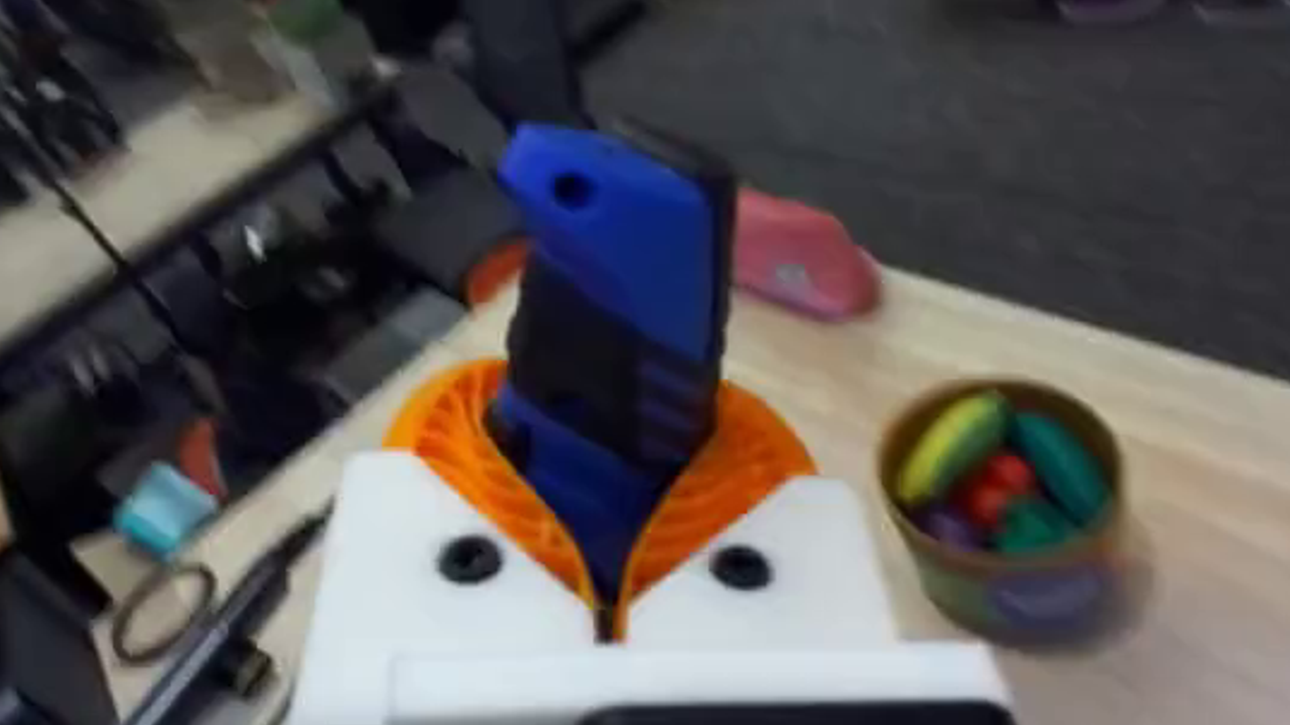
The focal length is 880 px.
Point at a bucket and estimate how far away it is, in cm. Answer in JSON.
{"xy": [1036, 596], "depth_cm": 49.5}
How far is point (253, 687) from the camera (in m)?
0.710
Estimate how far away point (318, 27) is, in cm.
224.1
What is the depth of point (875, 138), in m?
2.717
